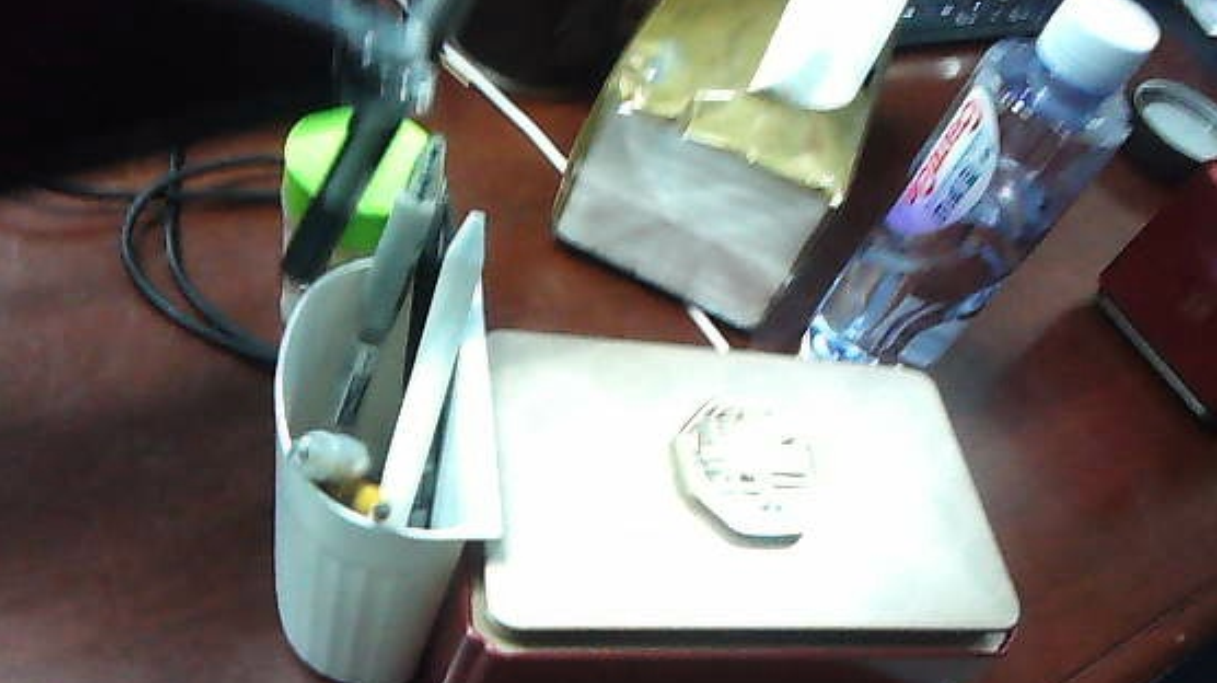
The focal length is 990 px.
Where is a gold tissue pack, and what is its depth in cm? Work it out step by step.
Pixel: (725, 114)
Edge pixels: (631, 41), (865, 127)
Size in the image = sqrt((865 - 631)^2 + (127 - 41)^2) = 249 px
Real size: about 10.0 cm
Distance from the camera = focal length * real size / size in the image = 990 * 10.0 / 249 = 39.8 cm
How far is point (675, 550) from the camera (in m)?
0.256
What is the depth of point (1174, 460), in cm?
48.0
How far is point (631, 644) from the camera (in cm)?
24.7
